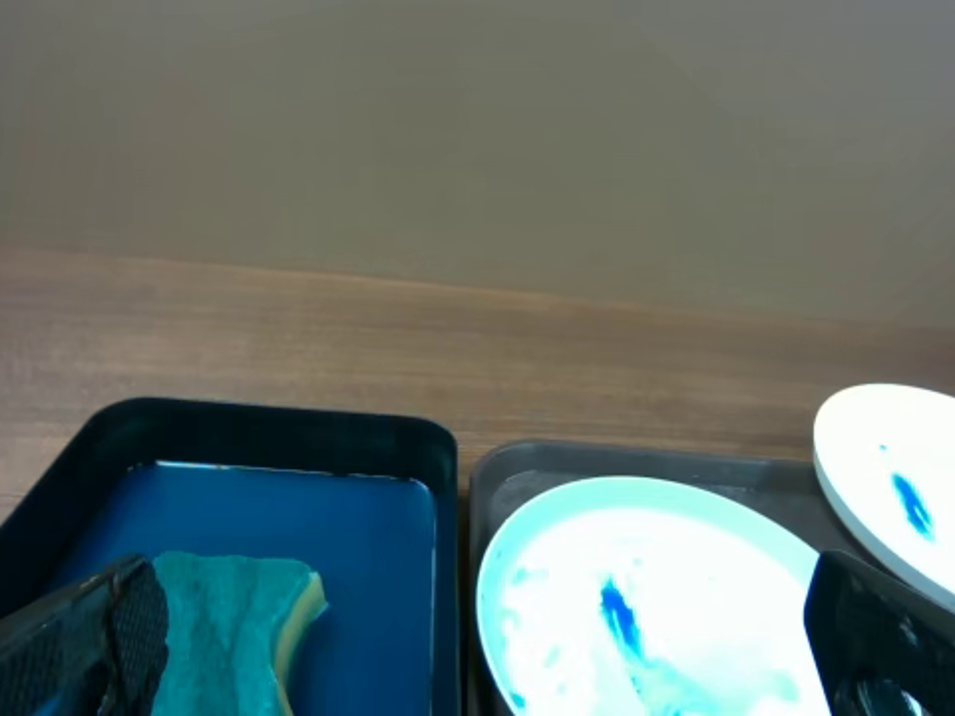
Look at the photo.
Would you say the sponge is left or right of the gripper? Reply in plain English. For the sponge, it's left.
How far is the sponge from where the picture was taken? Reply in plain English. Somewhere near 24.8 centimeters.
